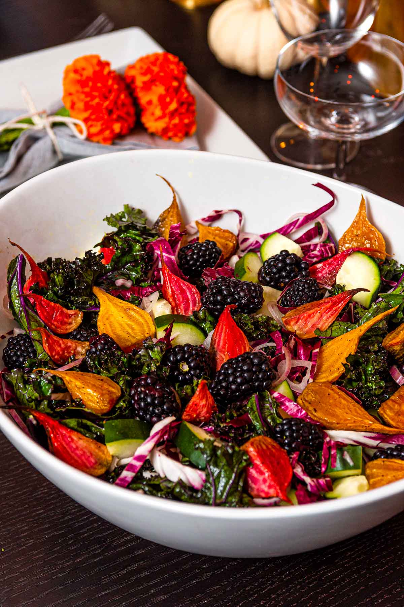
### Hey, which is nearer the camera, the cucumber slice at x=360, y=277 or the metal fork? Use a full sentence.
For the cucumber slice at x=360, y=277 versus the metal fork, closer to the camera is the cucumber slice.

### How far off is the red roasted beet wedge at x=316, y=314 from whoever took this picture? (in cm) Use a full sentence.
The distance between the lens and the red roasted beet wedge at x=316, y=314 is 49.0 cm.

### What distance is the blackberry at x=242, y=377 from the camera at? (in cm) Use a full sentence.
From the viewpoint of this photo, the blackberry at x=242, y=377 is 44.4 cm away.

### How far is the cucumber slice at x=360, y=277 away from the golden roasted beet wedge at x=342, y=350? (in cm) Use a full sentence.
The distance from the cucumber slice at x=360, y=277 to the golden roasted beet wedge at x=342, y=350 is 6.1 cm.

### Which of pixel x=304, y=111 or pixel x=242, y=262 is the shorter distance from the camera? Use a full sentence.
In the comparison between pixel x=304, y=111 and pixel x=242, y=262, the closer to the camera is pixel x=242, y=262.

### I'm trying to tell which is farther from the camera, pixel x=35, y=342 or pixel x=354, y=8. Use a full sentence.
In this photo, of pixel x=35, y=342 and pixel x=354, y=8, the more distant one is pixel x=354, y=8.

